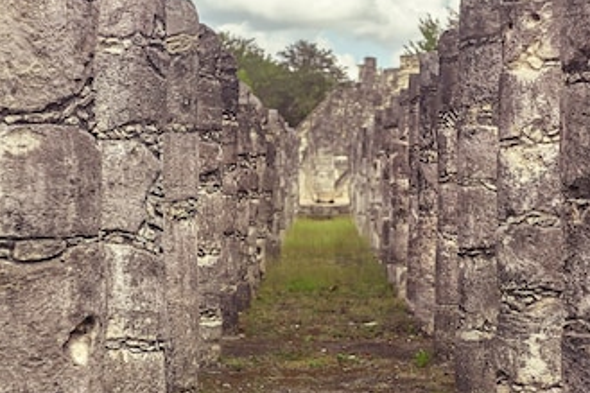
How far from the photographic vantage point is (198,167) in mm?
12278

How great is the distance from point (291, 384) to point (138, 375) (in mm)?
3792

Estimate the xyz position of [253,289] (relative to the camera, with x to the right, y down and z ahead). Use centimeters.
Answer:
(-72, 162, 2120)

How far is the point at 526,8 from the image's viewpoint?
9.34m

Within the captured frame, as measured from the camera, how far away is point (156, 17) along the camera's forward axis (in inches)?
374

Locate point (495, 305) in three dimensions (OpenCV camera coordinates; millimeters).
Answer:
(1895, 1032, 11429)

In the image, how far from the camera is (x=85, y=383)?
21.6 ft

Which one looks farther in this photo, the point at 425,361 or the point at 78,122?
the point at 425,361

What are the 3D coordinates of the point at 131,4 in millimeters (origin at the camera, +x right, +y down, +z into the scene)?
(-1229, -1445, 9263)

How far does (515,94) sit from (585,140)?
8.89ft

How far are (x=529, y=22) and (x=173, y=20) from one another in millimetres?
4038

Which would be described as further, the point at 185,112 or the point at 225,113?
the point at 225,113

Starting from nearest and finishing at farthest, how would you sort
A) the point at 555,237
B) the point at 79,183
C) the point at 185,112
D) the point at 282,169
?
1. the point at 79,183
2. the point at 555,237
3. the point at 185,112
4. the point at 282,169

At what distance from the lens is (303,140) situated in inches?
2100

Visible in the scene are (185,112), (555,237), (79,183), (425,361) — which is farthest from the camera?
(425,361)

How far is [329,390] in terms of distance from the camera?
12.6m

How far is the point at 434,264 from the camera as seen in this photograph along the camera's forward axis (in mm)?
15532

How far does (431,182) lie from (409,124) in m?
4.58

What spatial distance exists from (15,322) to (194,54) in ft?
20.7

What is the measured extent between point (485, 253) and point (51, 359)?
607 cm

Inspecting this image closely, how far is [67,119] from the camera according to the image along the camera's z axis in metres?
6.61

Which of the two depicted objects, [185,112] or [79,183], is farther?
[185,112]

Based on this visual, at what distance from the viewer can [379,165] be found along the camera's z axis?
1154 inches
